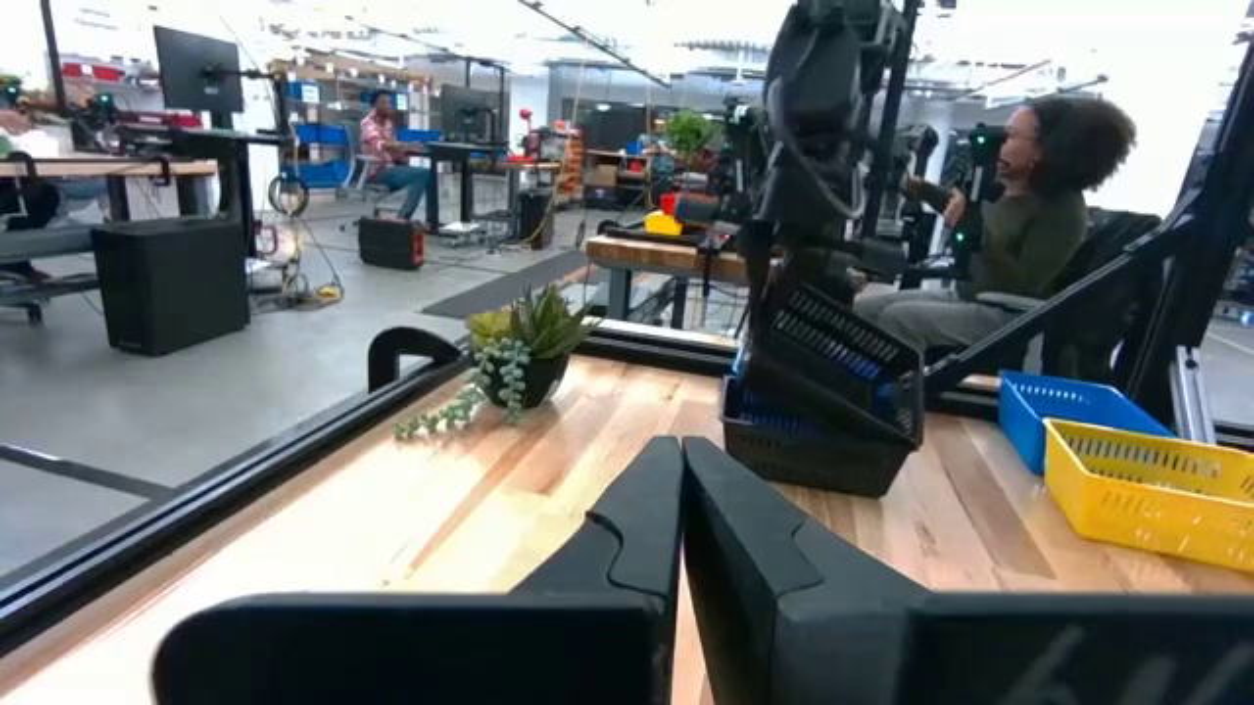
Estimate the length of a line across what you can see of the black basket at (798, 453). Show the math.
Actual size ≈ 14.3 cm
Edges: (721, 417), (891, 481)
Apparent size = √((891 − 721)² + (481 − 417)²) = 182 px
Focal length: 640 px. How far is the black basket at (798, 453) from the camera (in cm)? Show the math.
Depth = focal length × actual size / apparent size = 640 × 14.3 / 182 = 50.3 cm
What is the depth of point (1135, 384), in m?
0.661
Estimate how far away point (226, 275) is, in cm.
288.6
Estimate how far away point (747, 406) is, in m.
0.508
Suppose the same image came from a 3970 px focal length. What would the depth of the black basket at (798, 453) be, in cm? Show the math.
Depth = focal length × actual size / apparent size = 3970 × 14.3 / 182 = 311.9 cm
